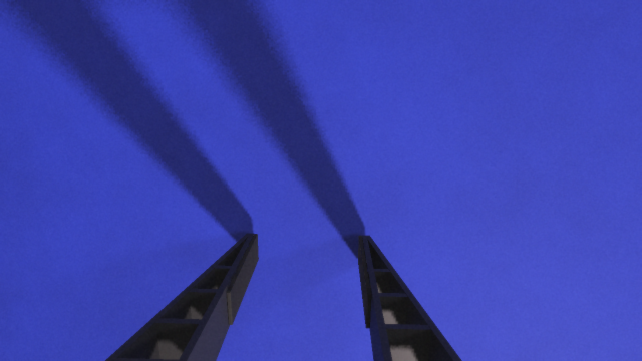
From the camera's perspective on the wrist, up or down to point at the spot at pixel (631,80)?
Per the wrist feed, pointing the jaws at the spot at pixel (631,80) needs a move up.
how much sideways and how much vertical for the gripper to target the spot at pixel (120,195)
To aim the arm at the spot at pixel (120,195), jog it 8.0 centimeters left and 1.8 centimeters up.
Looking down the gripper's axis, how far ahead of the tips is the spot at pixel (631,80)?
The remaining forward travel before the fingers are even with the spot at pixel (631,80) is 1.2 centimeters.
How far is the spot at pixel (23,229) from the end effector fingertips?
The distance separating the spot at pixel (23,229) from the fingertips is 12.5 centimeters.
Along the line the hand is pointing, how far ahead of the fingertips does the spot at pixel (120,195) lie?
Depth-wise, along the approach, the spot at pixel (120,195) lies in front of the fingers by 1.0 centimeters.
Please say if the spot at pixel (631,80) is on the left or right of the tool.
From the hand's current position, the spot at pixel (631,80) is to the right.
